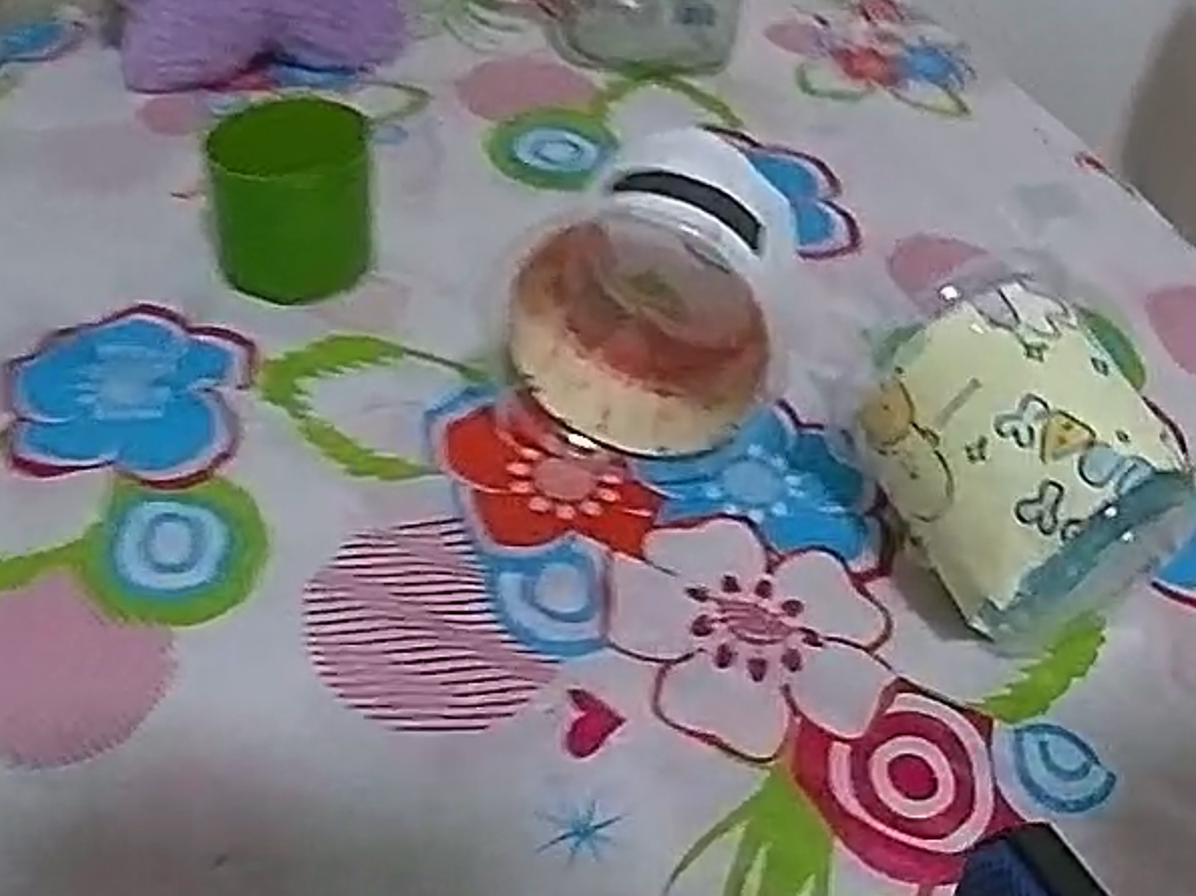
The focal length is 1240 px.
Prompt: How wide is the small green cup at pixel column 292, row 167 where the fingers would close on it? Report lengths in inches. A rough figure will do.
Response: 2in

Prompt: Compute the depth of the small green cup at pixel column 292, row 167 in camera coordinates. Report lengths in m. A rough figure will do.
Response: 0.38m

